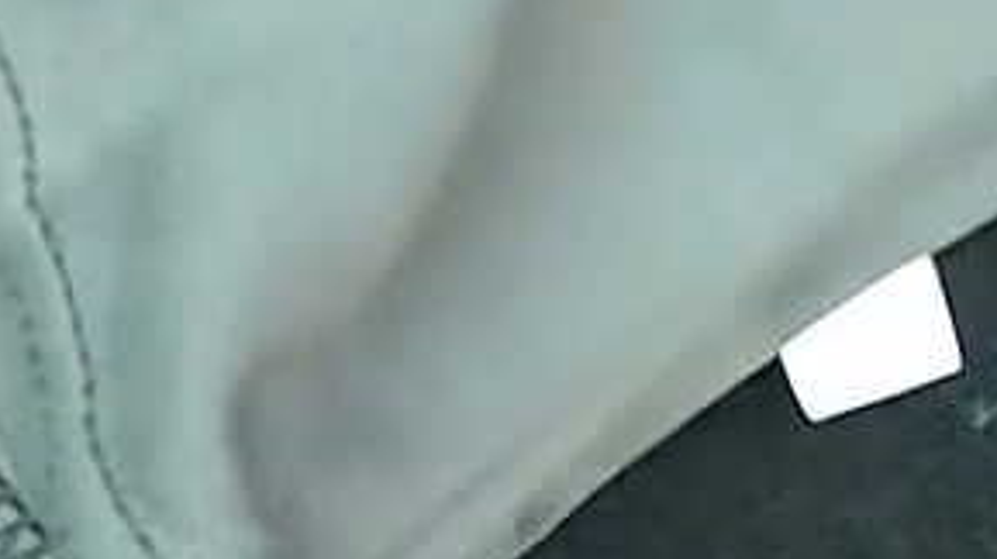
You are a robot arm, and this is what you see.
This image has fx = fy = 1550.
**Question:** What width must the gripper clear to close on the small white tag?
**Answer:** The small white tag: about 1.6cm.

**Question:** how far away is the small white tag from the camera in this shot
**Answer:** About 15.1cm.

